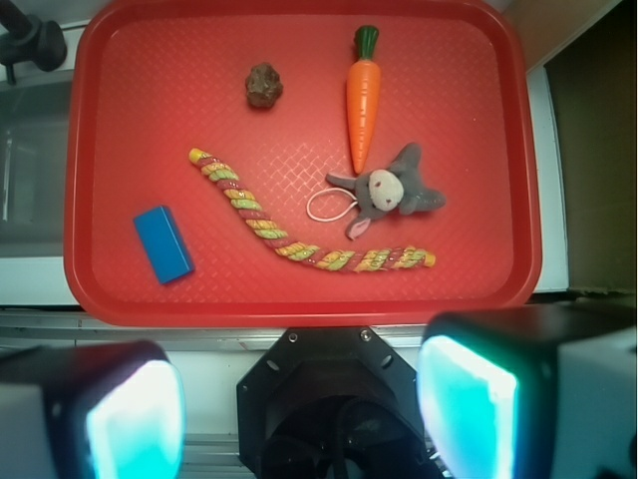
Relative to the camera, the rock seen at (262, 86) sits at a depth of 28.5 centimetres.
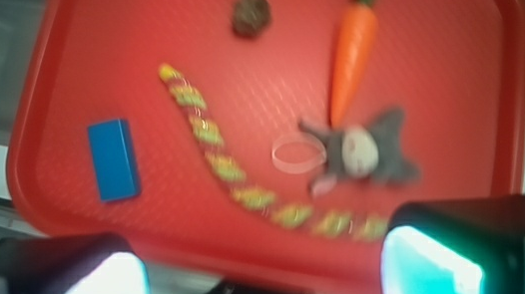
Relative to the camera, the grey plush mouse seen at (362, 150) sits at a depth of 25.7 centimetres.
